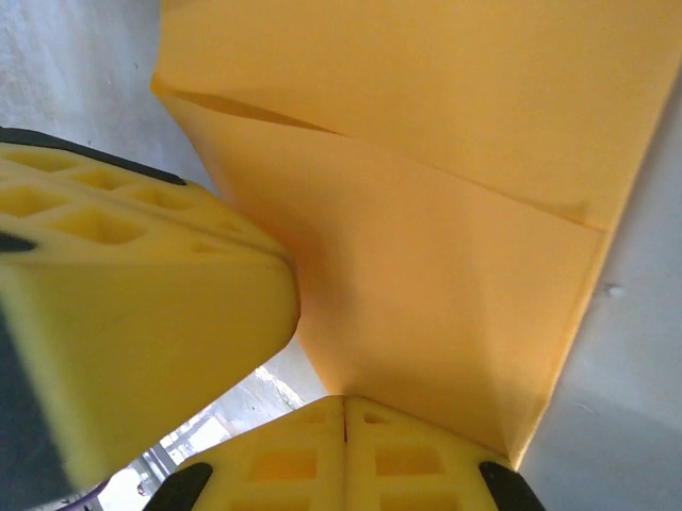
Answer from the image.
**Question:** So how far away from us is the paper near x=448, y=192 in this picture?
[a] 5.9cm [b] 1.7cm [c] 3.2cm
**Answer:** a

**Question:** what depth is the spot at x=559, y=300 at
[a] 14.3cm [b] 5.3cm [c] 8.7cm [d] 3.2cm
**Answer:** b

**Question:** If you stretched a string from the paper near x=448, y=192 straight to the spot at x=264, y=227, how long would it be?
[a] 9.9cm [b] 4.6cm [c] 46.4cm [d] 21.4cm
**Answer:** b

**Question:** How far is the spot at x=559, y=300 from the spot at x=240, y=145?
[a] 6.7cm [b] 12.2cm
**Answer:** a

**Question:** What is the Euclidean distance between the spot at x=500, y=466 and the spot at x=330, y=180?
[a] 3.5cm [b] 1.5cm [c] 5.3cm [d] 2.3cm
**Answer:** c

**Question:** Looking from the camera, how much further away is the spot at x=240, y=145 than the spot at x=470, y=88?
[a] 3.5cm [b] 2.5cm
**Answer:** a

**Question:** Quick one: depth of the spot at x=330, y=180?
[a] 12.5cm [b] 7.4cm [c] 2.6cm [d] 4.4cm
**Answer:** b

